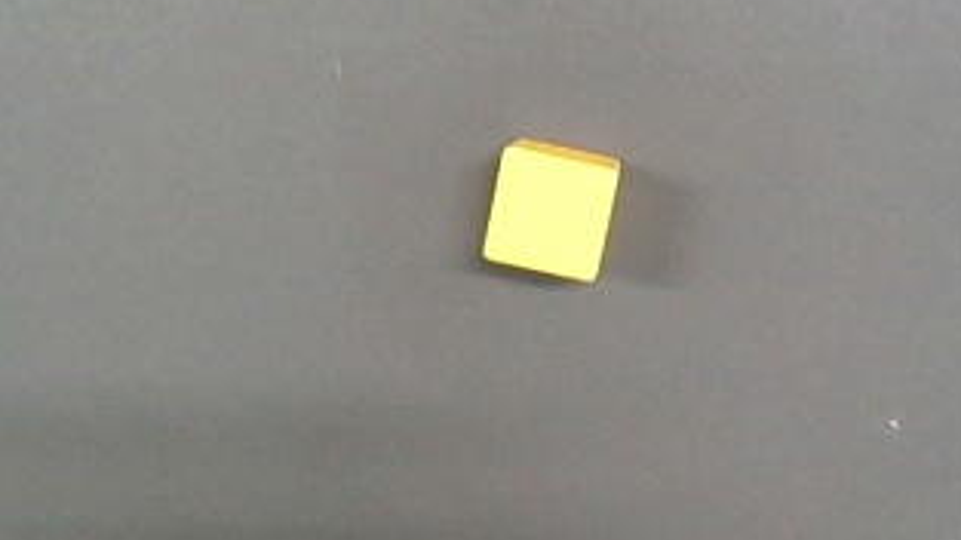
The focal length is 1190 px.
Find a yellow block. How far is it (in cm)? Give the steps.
Position in the image: (557, 188)
Endpoints: (539, 270), (564, 150)
Size in the image = √((564 − 539)² + (270 − 150)²) = 123 px
True size ≈ 5.2 cm
Depth = focal length × true size / size in the image = 1190 × 5.2 / 123 = 50.3 cm
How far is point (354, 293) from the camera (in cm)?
56.5
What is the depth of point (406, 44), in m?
0.543
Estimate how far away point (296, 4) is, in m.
0.542
